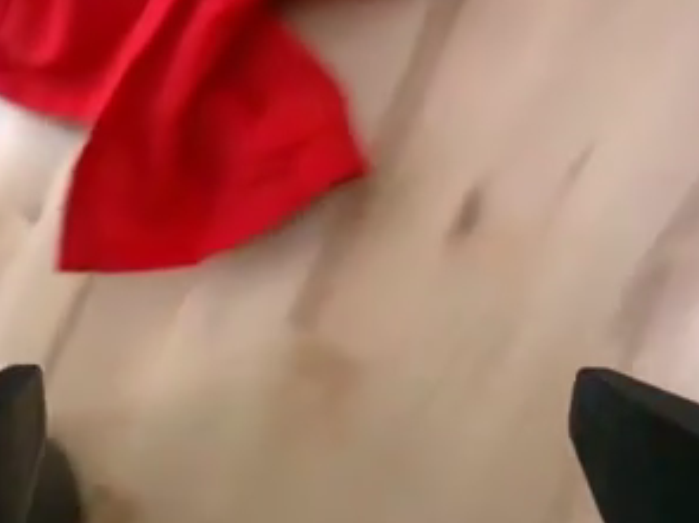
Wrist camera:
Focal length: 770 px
Let me know whether the red cloth seen at (186, 24) is farther from the camera than 69cm. Yes or no?
no
Length of the straight line joining pixel (50, 27) and the red cloth seen at (186, 24), in centimetres? Number only.
8.3
Depth reading at pixel (50, 27), in centimetres? Number only.
36.5
depth of pixel (285, 476) relative to pixel (638, 483), how much more
(in centimetres) Number only.
22.6
What's the camera's distance to pixel (645, 337), in centimetres? Number only.
30.5
Range to pixel (226, 242), in centimetres? Number only.
32.6
Is it more than 54cm from the camera to pixel (325, 346)? Yes or no?
no
How far does pixel (188, 216) lie from the point of view of this shot, in centimetres? Number only.
32.9
